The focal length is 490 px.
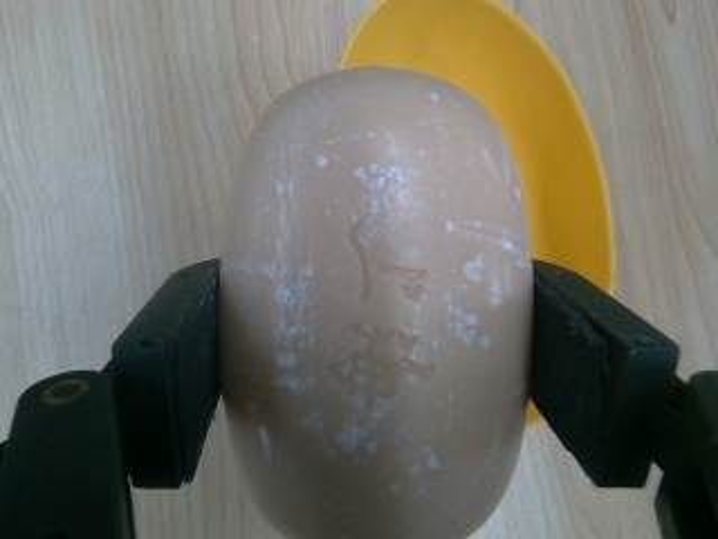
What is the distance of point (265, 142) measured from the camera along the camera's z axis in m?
0.082

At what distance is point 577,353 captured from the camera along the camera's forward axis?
0.079 metres

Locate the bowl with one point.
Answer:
(553, 147)

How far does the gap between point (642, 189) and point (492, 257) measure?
6.17 inches

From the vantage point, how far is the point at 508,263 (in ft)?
0.272

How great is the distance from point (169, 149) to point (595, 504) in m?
0.213

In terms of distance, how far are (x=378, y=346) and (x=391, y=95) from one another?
1.65 inches

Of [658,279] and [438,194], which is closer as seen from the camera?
[438,194]

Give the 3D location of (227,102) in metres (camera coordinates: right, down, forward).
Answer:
(-0.052, -0.066, 0.190)

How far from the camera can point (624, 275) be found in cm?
19.7

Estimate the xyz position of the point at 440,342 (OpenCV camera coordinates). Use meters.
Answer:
(0.013, 0.011, 0.076)

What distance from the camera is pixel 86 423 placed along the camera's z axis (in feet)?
0.192

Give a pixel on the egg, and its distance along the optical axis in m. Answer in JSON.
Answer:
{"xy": [378, 297], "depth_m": 0.074}

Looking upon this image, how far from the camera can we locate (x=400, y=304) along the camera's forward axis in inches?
2.94

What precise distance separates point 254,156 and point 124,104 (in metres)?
0.137

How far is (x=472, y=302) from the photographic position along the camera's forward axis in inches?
3.10

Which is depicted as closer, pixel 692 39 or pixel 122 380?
pixel 122 380

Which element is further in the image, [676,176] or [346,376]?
[676,176]

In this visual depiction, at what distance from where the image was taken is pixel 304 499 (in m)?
0.079
